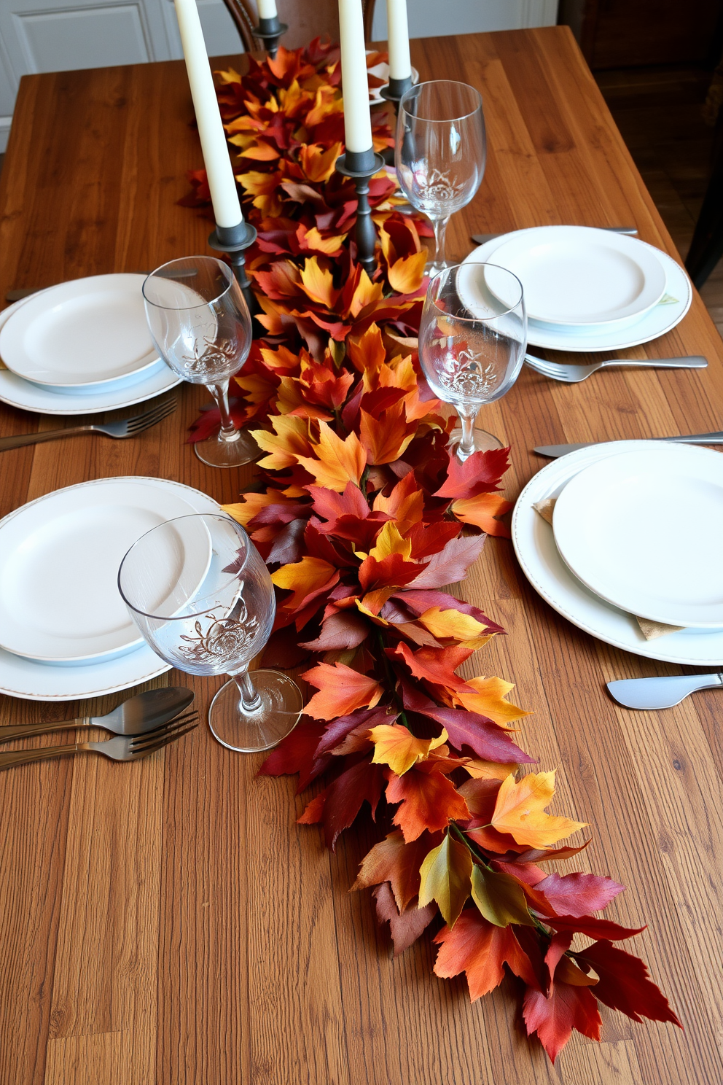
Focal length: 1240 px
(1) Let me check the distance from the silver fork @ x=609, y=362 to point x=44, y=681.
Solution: 69.7 centimetres
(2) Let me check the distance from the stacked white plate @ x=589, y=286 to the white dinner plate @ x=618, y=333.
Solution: 8.8 centimetres
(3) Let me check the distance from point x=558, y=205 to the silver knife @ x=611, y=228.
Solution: 9.6 centimetres
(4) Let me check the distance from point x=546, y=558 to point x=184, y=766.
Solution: 39.1 centimetres
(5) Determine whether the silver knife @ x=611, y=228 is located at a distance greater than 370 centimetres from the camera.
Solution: No
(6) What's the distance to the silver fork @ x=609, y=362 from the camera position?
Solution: 137.4 centimetres
